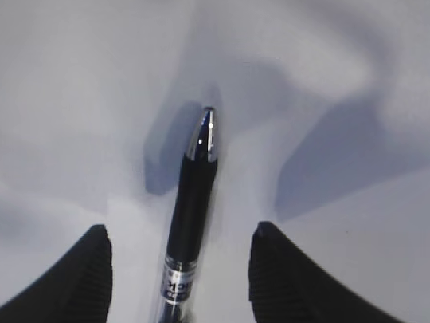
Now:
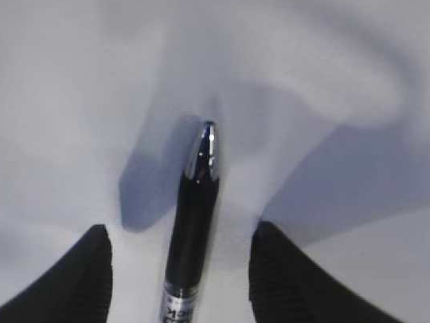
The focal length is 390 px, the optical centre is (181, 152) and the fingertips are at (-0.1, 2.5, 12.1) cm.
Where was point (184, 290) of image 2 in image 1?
[183, 264]
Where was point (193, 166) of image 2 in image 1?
[193, 150]
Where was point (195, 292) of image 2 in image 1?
[194, 266]
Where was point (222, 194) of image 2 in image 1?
[220, 177]
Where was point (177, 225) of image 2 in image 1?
[178, 204]
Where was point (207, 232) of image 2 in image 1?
[205, 210]
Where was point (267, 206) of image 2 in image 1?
[267, 183]
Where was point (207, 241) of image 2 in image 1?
[205, 218]
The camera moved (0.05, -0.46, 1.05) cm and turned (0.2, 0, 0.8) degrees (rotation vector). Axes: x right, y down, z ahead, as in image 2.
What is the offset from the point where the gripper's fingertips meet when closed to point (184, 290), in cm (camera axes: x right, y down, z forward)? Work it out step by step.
In image 1: (183, 264)
Lens distortion: small
Corrected for the turn = (183, 264) rotated by (-0.2, 0, -0.8) degrees = (185, 265)
Disparity in y = 265 - 290 = -25 px
Pixels from centre = 265 - 152 = 113 px
Depth = (focal length * move down - pixels from centre * move ahead) / disparity = (390 * (-0.46) - 113 * 1.05) / (-25) = (-179.4 - 118.65) / (-25) = -298.05 / (-25) = 11.9 cm
Right of the camera = (x - centre x) * depth / focal length = (184 - 181) * 11.9 / 390 = 0.1 cm
Down from the camera = (y - centre y) * depth / focal length = (290 - 152) * 11.9 / 390 = 4.2 cm
From the fingertips = (right, down, depth) - fingertips = (0.1, 4.2, 11.9) - (-0.1, 2.5, 12.1) = (0.2, 1.7, -0.2) cm
Between the fingers? maybe
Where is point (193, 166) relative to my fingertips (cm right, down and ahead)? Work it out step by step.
In image 1: (193, 150)
Lens distortion: small
Corrected for the turn = (193, 150) rotated by (-0.2, 0, -0.8) degrees = (193, 151)
Disparity in y = 151 - 166 = -15 px
Pixels from centre = 151 - 152 = -1 px
Depth = (focal length * move down - pixels from centre * move ahead) / disparity = (390 * (-0.46) - (-1) * 1.05) / (-15) = (-179.4 - (-1.05)) / (-15) = -178.35 / (-15) = 11.9 cm
Right of the camera = (x - centre x) * depth / focal length = (193 - 181) * 11.9 / 390 = 0.4 cm
Down from the camera = (y - centre y) * depth / focal length = (166 - 152) * 11.9 / 390 = 0.4 cm
From the fingertips = (right, down, depth) - fingertips = (0.4, 0.4, 11.9) - (-0.1, 2.5, 12.1) = (0.5, -2.1, -0.2) cm
Between the fingers? no
